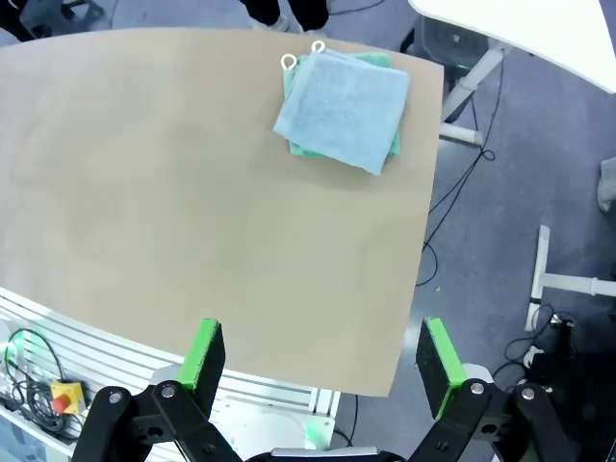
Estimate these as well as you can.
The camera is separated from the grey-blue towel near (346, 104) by 53.3 cm.
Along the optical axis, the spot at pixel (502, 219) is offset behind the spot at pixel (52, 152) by 87.4 cm.
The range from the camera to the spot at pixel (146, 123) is 56.3 cm.
